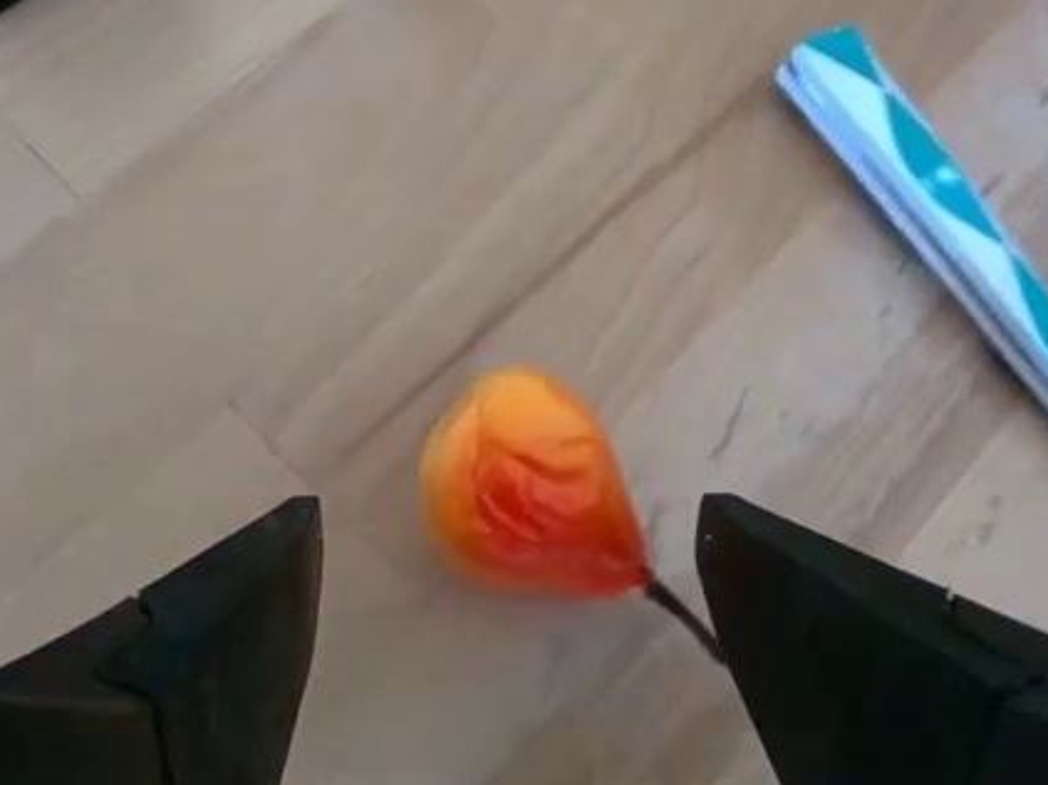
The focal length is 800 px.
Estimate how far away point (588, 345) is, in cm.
13.5
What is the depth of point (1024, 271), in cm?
13.0
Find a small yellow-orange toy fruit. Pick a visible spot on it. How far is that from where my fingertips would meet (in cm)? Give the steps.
Where the fingertips would meet: at (507, 527), depth: about 10.9 cm
Small yellow-orange toy fruit: at (528, 479), depth: about 10.4 cm
Ahead = object depth - fingertip depth = 10.4 - 10.9 = -0.5 cm
Right of the fingertips: about 0.2 cm
Down from the fingertips: about -0.7 cm
Straight-line distance = sqrt(ahead^2 + right^2 + down^2) = sqrt((-0.5)^2 + 0.2^2 + (-0.7)^2) = 0.9 cm
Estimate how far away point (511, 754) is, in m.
0.115
